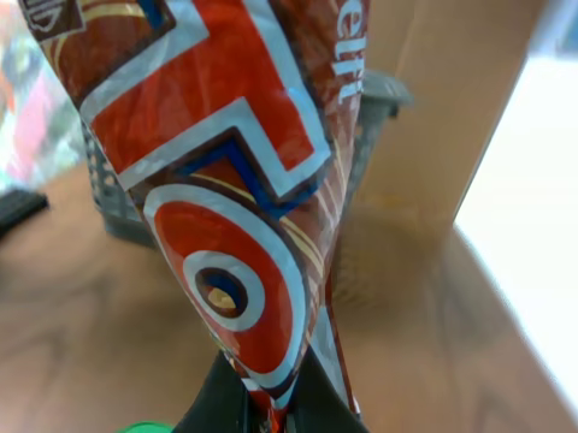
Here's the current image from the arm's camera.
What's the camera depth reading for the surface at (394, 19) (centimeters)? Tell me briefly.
Roughly 74.3 centimeters from the viewpoint.

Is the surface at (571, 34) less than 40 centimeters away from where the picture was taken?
No

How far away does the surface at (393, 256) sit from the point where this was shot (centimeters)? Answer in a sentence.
The depth is 68.4 centimeters.

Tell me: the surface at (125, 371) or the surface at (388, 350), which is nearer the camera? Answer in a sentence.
The surface at (125, 371) is the nearer one.

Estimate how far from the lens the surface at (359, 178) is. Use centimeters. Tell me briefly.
Looks like 47.7 centimeters.

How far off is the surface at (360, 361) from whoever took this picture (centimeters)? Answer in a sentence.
I'd say 45.1 centimeters.

